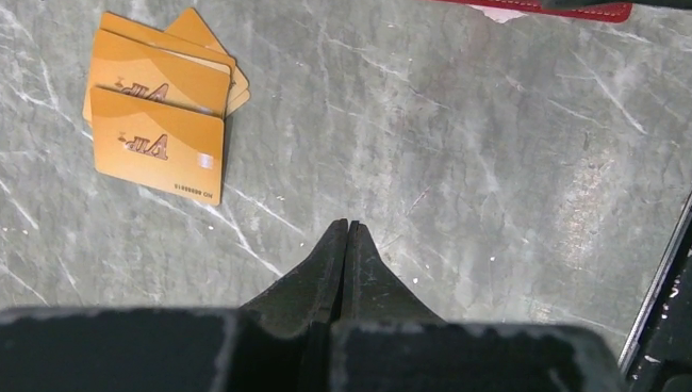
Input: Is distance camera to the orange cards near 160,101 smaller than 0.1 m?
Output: no
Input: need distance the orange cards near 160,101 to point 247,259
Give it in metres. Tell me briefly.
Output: I'd say 0.105 m.
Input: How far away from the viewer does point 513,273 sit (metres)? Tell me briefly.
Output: Approximately 0.247 m.
